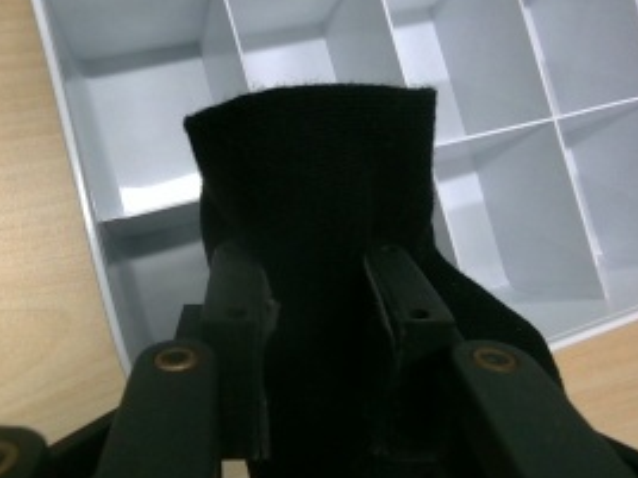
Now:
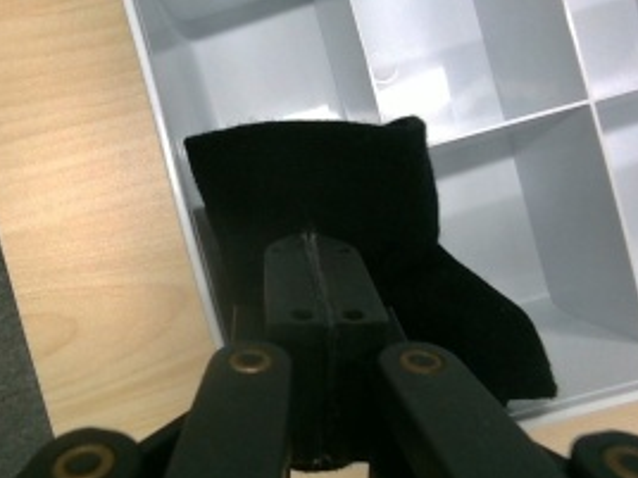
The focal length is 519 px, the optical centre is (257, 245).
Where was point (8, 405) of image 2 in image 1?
out of view
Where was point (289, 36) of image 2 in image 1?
[178, 83]
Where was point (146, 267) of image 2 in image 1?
[27, 292]
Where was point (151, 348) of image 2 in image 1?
[28, 377]
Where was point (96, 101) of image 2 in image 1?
out of view
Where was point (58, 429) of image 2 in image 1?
out of view
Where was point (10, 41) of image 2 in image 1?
out of view
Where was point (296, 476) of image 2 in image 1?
out of view
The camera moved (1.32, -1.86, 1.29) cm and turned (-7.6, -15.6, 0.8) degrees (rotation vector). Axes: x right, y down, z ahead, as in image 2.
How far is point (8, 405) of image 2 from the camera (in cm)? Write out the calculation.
Match in image 1: out of view, so can't triangulate
Estimated depth ≈ 95.3 cm
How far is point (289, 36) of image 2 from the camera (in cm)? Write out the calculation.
Match in image 1: (178, 83)
Lens distortion: small
With the camera's turn undone = (178, 83) rotated by (7.6, 15.6, -0.8) degrees = (317, 5)
Shift in y = 5 − 36 = -31 px
Pixels from centre = 5 − 245 = -240 px
Depth = (focal length × move down − pixels from centre × move ahead) / shift = (519 × (-1.86) − (-240) × 1.29) / (-31) = (-965.34 − (-309.6)) / (-31) = -655.74 / (-31) = 21.2 cm
